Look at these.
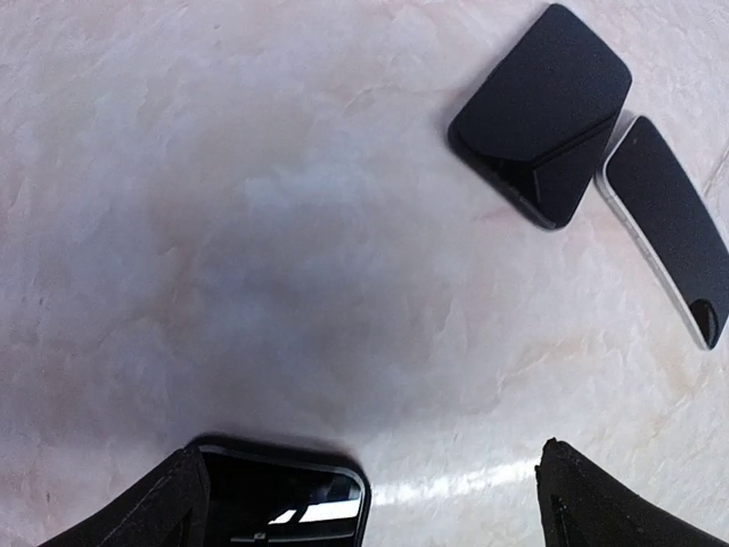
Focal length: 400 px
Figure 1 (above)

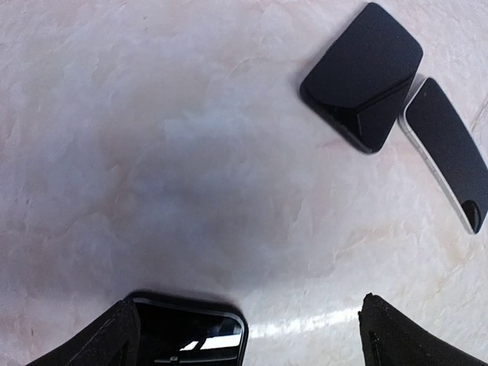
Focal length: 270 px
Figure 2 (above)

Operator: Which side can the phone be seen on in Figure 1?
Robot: right
